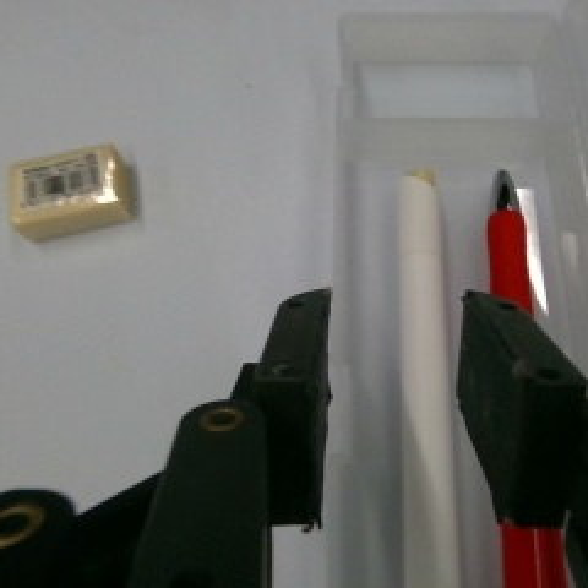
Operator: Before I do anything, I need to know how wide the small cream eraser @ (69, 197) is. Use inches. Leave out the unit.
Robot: 0.9
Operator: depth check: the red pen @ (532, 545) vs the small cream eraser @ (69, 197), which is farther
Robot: small cream eraser
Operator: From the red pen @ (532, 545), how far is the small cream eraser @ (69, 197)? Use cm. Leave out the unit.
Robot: 15.9
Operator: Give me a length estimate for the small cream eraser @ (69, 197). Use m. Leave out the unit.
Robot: 0.035
